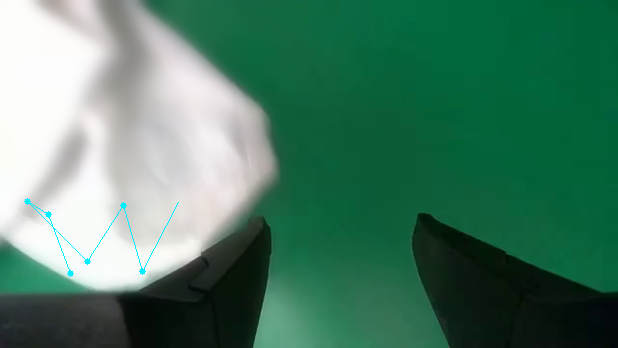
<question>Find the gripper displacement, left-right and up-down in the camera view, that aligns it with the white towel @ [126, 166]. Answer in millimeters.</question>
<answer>left: 111; up: 4</answer>
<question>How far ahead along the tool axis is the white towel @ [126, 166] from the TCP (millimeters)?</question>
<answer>63</answer>
